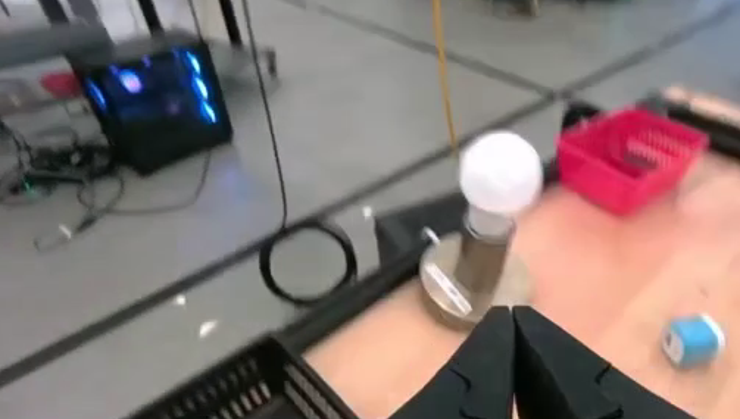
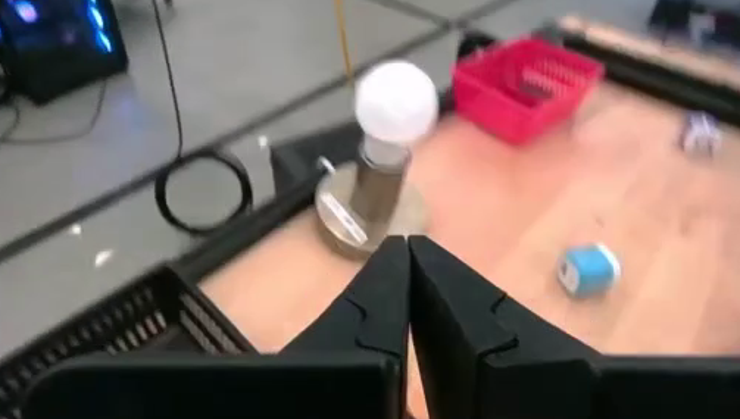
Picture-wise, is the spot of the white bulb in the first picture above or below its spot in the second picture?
below
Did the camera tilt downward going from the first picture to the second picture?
yes
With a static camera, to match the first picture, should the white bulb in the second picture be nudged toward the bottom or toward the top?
toward the bottom
